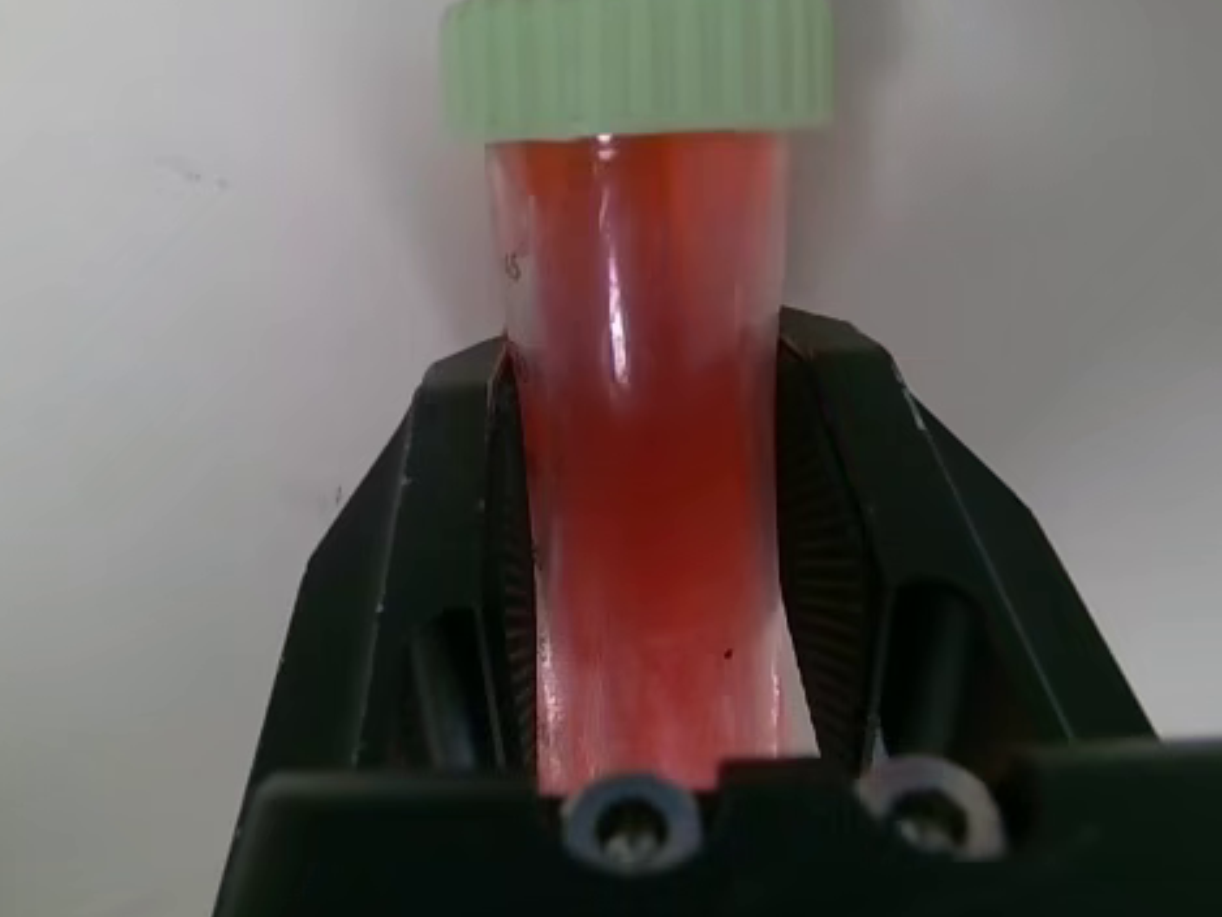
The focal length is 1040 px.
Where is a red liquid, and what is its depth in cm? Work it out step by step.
Location: (639, 243)
Opposite edges: (530, 467), (769, 454)
Apparent span = √((769 − 530)² + (467 − 454)²) = 239 px
Actual span ≈ 2.0 cm
Depth = focal length × actual span / apparent span = 1040 × 2.0 / 239 = 8.7 cm
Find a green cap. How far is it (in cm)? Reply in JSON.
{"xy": [611, 53], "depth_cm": 7.5}
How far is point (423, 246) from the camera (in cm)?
10.7
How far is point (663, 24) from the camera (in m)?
0.075
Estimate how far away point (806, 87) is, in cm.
8.1
